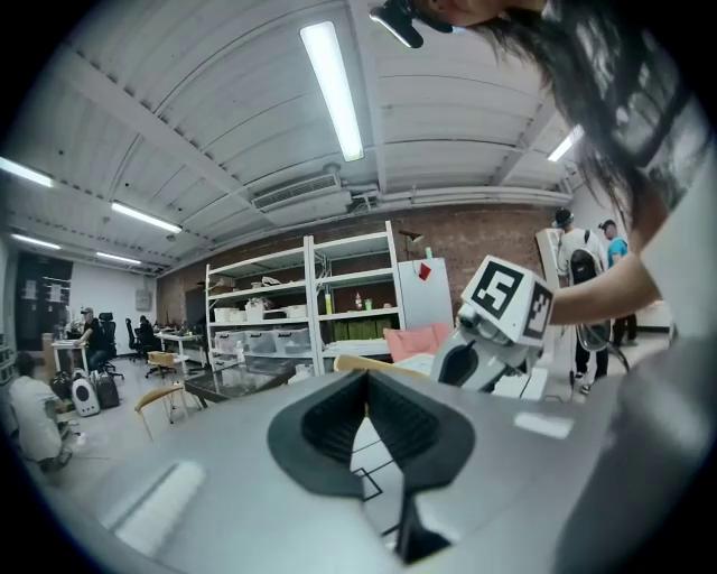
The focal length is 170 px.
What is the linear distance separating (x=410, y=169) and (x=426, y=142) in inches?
20.49

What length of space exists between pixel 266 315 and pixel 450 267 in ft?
9.183

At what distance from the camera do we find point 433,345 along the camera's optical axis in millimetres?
1455

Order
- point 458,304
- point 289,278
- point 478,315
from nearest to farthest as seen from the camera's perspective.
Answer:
point 478,315, point 458,304, point 289,278

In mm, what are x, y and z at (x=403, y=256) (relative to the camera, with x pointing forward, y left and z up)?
(2543, -648, 461)

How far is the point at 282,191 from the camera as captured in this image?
205.2 cm

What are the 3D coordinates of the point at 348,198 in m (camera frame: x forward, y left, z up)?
(2.285, 0.187, 1.263)

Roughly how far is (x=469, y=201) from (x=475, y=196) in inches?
4.80

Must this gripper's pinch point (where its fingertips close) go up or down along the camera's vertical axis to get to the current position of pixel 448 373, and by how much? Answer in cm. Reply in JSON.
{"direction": "down", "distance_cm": 6.3}

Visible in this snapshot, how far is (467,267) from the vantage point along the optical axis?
2379mm

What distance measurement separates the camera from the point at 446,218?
249.7 centimetres

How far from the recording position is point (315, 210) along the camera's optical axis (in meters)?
2.455

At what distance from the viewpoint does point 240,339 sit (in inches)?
77.50

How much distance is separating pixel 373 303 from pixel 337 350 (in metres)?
0.895

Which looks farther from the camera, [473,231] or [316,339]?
[473,231]

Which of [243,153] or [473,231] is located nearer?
[243,153]

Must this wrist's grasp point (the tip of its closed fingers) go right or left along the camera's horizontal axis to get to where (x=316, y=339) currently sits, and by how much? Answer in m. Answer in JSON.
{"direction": "left", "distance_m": 0.532}

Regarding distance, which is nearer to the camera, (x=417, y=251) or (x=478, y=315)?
(x=478, y=315)

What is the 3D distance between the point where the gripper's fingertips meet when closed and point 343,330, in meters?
2.146

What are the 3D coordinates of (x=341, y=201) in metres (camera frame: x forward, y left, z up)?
(2.313, 0.304, 1.244)

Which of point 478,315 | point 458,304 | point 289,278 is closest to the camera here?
point 478,315

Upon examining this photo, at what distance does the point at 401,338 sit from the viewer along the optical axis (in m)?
1.474

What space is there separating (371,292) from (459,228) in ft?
5.860

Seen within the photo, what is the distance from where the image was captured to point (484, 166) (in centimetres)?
202.1

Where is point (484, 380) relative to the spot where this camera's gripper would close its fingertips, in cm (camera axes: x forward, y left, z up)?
(3.5, -12.5, -4.9)

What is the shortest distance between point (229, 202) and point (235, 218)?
0.521 m

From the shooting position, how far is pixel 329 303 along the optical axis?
6.600ft
